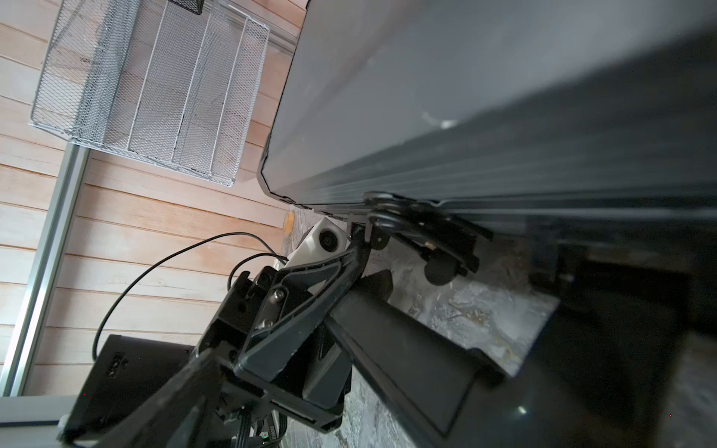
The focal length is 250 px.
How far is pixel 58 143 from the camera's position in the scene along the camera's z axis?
1.580 ft

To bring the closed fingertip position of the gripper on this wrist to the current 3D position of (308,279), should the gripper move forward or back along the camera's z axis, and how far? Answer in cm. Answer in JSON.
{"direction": "forward", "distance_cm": 5.8}

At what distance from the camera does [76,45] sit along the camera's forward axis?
1.431 feet

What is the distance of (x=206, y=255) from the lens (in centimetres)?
59.4

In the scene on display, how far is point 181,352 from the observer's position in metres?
0.176

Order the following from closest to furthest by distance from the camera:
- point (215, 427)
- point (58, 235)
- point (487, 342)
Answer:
point (487, 342) < point (215, 427) < point (58, 235)

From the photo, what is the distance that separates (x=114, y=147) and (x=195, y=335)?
1.339 feet

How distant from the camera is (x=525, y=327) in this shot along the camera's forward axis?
114mm

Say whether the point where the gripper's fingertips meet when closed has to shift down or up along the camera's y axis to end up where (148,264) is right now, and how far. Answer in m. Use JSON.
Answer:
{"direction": "down", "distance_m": 0.038}

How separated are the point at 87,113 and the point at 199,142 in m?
0.185

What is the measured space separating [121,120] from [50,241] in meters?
0.255

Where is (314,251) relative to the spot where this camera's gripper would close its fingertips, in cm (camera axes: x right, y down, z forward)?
(-2.6, -2.7, 11.5)

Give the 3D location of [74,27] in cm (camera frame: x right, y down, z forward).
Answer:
(-46.2, -31.0, 42.5)

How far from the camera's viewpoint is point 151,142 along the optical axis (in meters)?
0.487

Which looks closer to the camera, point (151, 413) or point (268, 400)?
point (151, 413)

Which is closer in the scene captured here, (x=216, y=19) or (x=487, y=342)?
(x=487, y=342)

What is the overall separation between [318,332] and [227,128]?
526 mm

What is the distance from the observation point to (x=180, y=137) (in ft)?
1.669

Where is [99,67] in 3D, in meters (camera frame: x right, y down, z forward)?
(-0.461, -0.271, 0.470)

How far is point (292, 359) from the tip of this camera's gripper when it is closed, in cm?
6.3

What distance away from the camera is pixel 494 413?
0.209 ft

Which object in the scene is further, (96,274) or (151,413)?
(96,274)

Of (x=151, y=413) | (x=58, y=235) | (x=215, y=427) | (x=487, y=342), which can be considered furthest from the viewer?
(x=58, y=235)

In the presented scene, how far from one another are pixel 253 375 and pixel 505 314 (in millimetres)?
132

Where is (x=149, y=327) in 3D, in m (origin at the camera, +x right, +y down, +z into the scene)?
(-0.428, 0.219, 0.551)

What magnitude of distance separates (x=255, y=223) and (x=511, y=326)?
0.605 m

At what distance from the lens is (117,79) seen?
0.493 m
